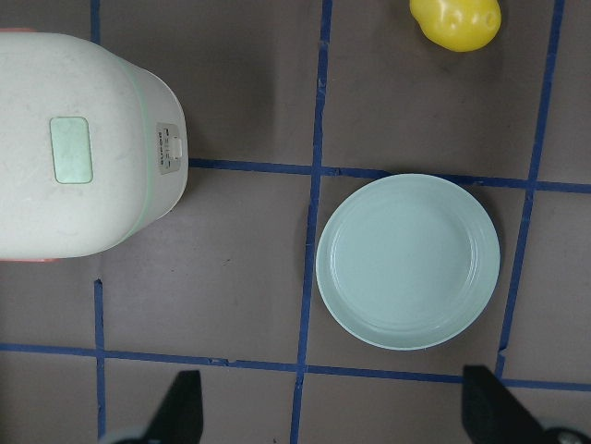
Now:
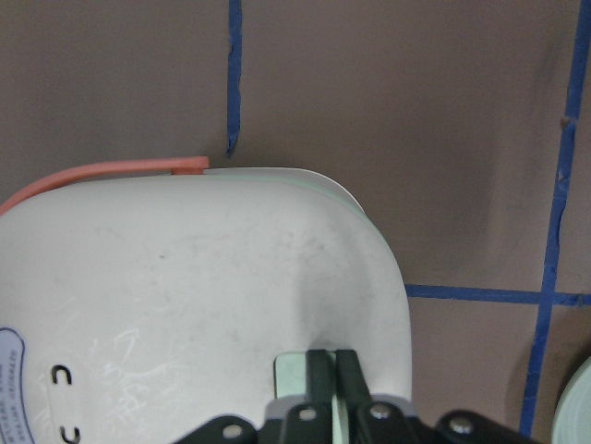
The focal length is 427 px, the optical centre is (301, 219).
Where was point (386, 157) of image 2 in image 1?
[202, 67]
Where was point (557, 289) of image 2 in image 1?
[323, 164]
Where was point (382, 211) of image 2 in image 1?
[201, 105]
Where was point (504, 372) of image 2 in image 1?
[291, 225]
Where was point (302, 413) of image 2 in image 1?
on the gripper
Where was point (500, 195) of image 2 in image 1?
[281, 95]
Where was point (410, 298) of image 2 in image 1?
[224, 170]
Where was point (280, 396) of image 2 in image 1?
[53, 141]
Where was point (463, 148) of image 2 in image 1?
[254, 61]
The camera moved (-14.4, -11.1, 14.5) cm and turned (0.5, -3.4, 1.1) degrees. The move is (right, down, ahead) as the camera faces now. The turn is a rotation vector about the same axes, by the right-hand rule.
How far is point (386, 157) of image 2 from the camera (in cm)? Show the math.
Same point in image 1: (202, 67)
Lens distortion: small
Without the rotation = (202, 67) rotated by (-0.5, 3.4, -1.1) degrees = (226, 75)
Parallax in x = 226 − 386 = -160 px
Pixels from centre = 226 − 301 = -75 px
Depth = (focal length × move right − pixels from centre × move ahead) ÷ parallax = (427 × (-14.4) − (-75) × 14.5) ÷ (-160) = (-6148.8 − (-1087.5)) ÷ (-160) = -5061.3 ÷ (-160) = 31.6 cm
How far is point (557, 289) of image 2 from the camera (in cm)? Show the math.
Same point in image 1: (323, 164)
Lens distortion: small
Without the rotation = (323, 164) rotated by (-0.5, 3.4, -1.1) degrees = (347, 167)
Parallax in x = 347 − 557 = -210 px
Pixels from centre = 347 − 301 = 46 px
Depth = (focal length × move right − pixels from centre × move ahead) ÷ parallax = (427 × (-14.4) − 46 × 14.5) ÷ (-210) = (-6148.8 − 667) ÷ (-210) = -6815.8 ÷ (-210) = 32.5 cm
